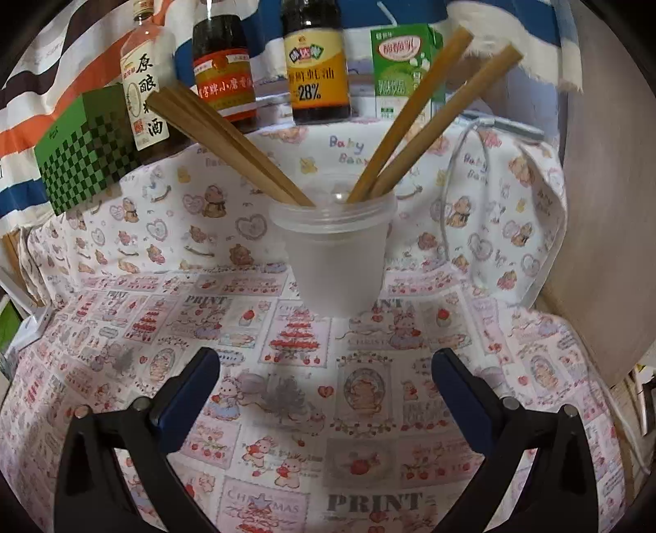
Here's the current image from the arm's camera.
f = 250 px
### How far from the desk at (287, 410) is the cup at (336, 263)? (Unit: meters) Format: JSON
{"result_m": 0.108}

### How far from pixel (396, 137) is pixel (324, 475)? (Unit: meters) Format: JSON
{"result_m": 0.187}

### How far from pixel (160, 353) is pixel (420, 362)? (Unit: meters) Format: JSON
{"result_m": 0.227}

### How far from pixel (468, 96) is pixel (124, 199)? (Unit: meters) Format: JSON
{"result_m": 0.360}

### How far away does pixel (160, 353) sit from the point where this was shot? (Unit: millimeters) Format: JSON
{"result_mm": 191}

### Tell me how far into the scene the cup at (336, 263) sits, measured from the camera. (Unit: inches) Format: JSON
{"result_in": 7.0}

